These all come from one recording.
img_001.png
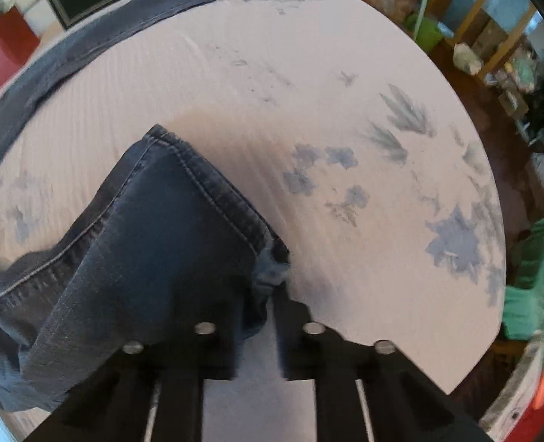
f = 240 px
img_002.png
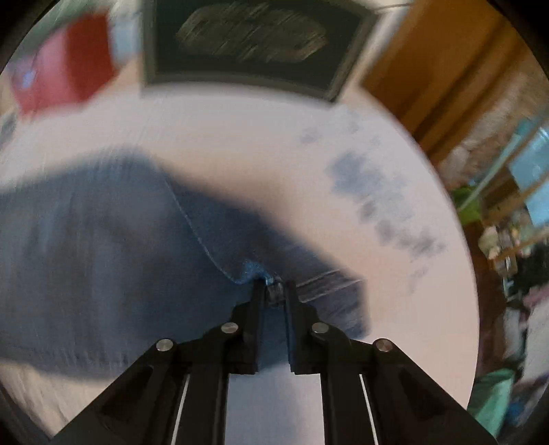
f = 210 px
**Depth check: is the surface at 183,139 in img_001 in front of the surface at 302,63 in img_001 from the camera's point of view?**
Yes.

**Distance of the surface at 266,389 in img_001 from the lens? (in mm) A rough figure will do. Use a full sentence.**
From the lens, the surface at 266,389 in img_001 is about 115 millimetres away.

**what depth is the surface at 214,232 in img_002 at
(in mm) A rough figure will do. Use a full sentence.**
Seen from the camera, the surface at 214,232 in img_002 lies at a depth of 146 millimetres.

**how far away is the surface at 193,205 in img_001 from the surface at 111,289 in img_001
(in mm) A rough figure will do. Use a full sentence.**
The real-world distance between the surface at 111,289 in img_001 and the surface at 193,205 in img_001 is approximately 75 millimetres.

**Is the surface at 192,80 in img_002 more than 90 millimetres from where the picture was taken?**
Yes.

